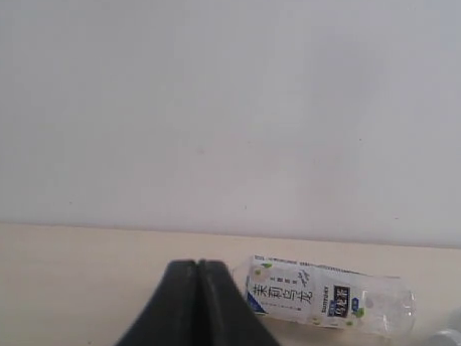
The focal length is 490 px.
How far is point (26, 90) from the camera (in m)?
0.639
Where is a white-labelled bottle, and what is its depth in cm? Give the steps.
Pixel: (329, 301)
Edge pixels: (245, 283), (414, 311)
Span in the image = sqrt((414 - 245)^2 + (311 - 283)^2) = 171 px
Physical span ≈ 17.8 cm
Distance = focal length * physical span / span in the image = 490 * 17.8 / 171 = 51.0 cm
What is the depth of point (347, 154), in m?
0.724
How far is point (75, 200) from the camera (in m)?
0.696
